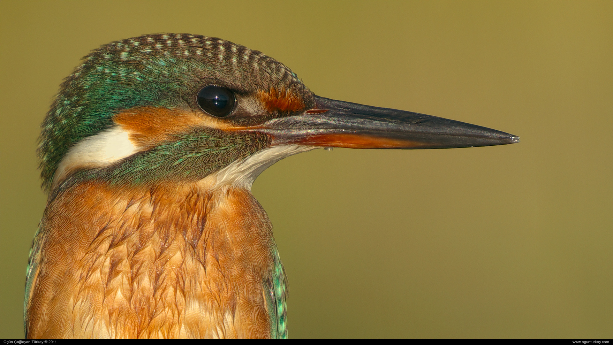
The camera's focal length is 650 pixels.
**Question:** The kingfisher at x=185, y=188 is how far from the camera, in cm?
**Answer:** 10.9 centimetres.

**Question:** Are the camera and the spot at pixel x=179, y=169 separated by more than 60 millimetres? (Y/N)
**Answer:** Y

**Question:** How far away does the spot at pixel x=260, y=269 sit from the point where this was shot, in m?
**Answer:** The depth is 0.114 metres.

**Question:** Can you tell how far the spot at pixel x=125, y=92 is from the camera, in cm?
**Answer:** The camera is 10.4 centimetres from the spot at pixel x=125, y=92.

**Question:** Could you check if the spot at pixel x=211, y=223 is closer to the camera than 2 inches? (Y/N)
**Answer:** N

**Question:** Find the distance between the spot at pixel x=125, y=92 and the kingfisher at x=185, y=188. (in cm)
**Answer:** Estimated: 1.9 centimetres.

